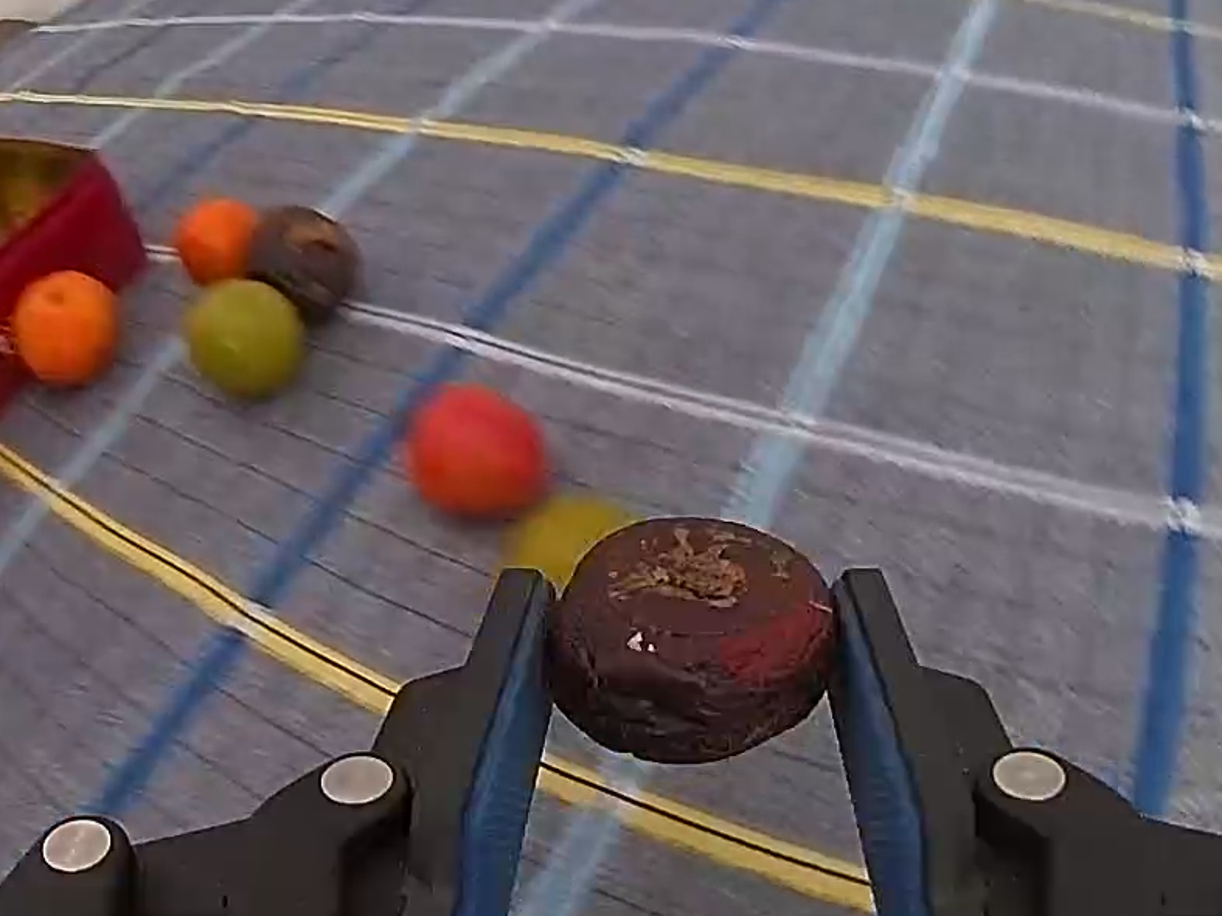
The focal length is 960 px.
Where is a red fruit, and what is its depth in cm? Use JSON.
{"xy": [475, 457], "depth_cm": 22.1}
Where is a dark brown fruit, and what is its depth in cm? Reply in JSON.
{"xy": [691, 638], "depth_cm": 9.6}
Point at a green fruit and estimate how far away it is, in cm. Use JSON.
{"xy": [243, 329], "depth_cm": 25.8}
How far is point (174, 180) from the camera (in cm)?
39.1
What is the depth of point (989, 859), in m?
0.07
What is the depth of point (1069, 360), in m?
0.26
